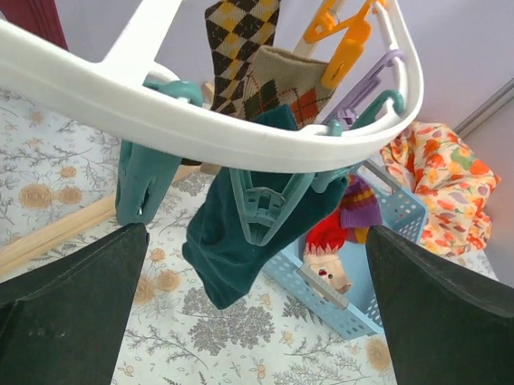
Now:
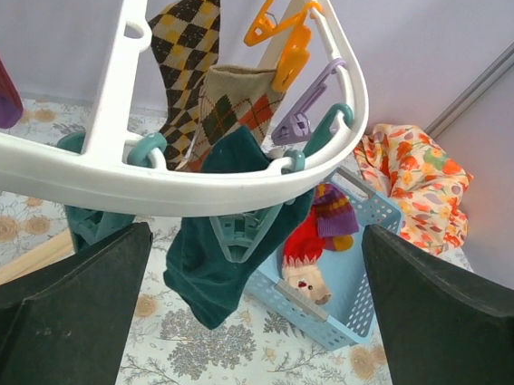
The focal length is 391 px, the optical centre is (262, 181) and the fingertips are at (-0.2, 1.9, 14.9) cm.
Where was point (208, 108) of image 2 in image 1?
[252, 89]
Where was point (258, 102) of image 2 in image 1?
[305, 95]
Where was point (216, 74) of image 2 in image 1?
[265, 54]
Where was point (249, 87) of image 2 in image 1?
[298, 76]
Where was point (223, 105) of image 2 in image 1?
[268, 90]
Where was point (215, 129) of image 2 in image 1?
[256, 112]
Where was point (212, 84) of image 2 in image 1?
[260, 65]
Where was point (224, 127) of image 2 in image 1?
[265, 110]
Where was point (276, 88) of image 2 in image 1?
[326, 83]
